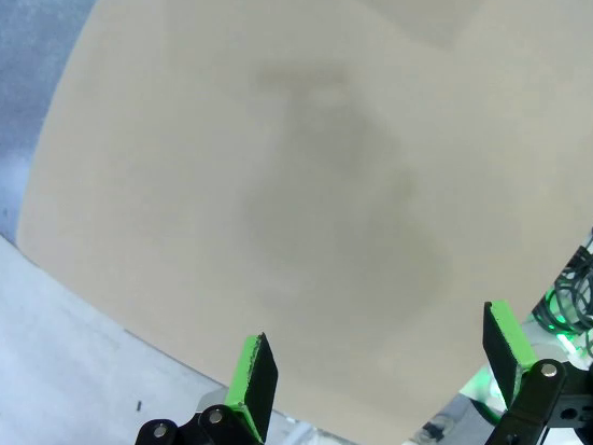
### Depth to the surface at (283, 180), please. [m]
0.377 meters

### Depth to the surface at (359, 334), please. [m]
0.426 meters

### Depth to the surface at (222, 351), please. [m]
0.449 meters

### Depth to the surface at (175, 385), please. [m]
1.627 meters

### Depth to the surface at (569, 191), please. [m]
0.354 meters

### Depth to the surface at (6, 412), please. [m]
1.922 meters

